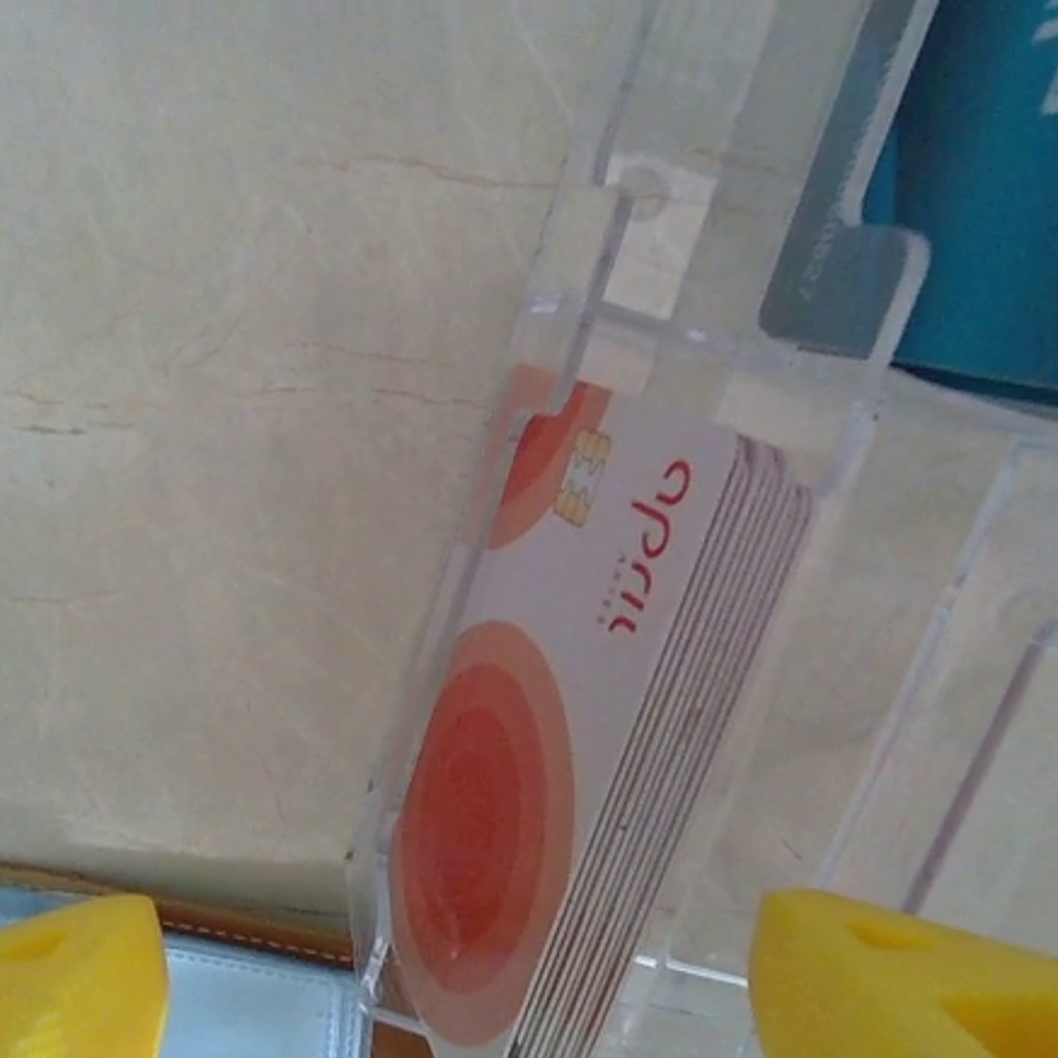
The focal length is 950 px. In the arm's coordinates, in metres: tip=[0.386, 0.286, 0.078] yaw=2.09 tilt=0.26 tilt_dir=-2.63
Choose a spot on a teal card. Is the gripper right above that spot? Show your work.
Teal card: pixel (1054, 170)
Going straight down, the gripper lands at: (452, 801)
Offset right in the picture ≈ 0.051 m
Offset up in the picture ≈ 0.071 m
Picture right, in the arm's axes = (cos(yaw), sin(yaw)) = (cos(2.09), sin(2.09)) = (-0.496, 0.868)
Picture up, in the arm's axes = (-sin(yaw), cos(yaw)) = (-0.868, -0.496)
Move = offset right × picture right + offset up × picture up = 0.051 × (-0.496, 0.868) + 0.071 × (-0.868, -0.496) = (-0.087, 0.009) m
New position = tip + move = (0.386, 0.286) + (-0.087, 0.009) = (0.299, 0.295) m
Distance to move = √((-0.087)² + 0.009²) = 0.087 m
Lined up (within 0.02 m)? 0.087 ≥ 0.02, so no
